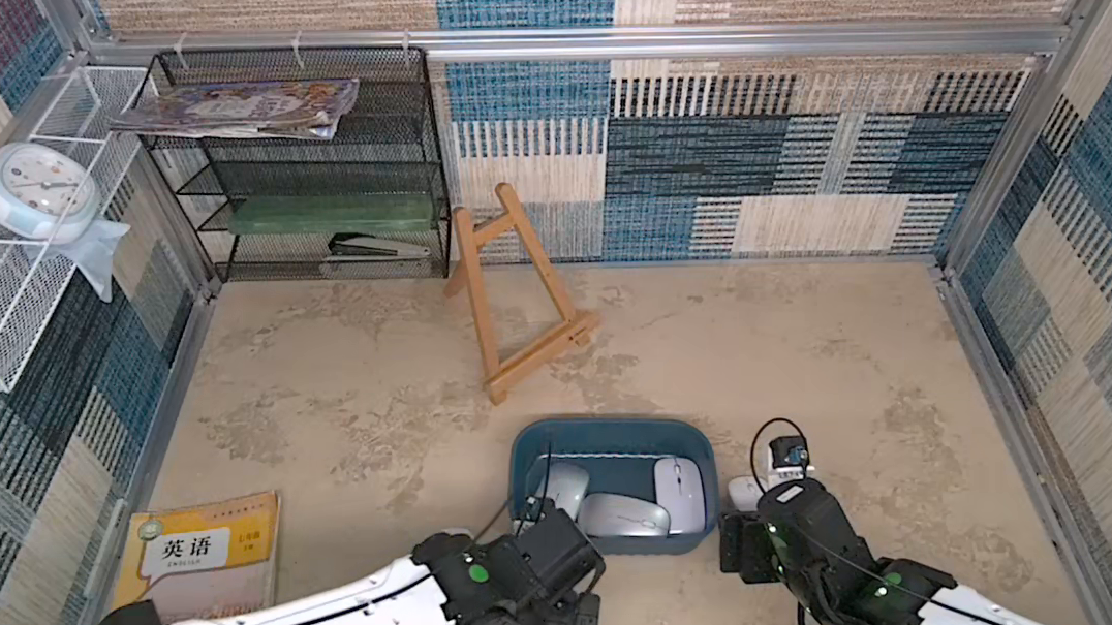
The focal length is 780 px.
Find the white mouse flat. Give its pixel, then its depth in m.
(678, 479), 0.961 m
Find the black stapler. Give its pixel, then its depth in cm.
(343, 244), 110.7 cm
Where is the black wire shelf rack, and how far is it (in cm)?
(356, 198), 112.1 cm
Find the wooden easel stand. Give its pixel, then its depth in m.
(578, 327), 1.088 m
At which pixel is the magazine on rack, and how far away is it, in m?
(298, 108), 0.888 m
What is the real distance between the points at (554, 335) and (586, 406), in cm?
10.7
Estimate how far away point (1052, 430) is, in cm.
104.8
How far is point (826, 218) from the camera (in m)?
1.211
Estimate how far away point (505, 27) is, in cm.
95.5
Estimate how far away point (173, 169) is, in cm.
110.3
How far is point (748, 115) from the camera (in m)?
1.070
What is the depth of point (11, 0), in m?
0.837
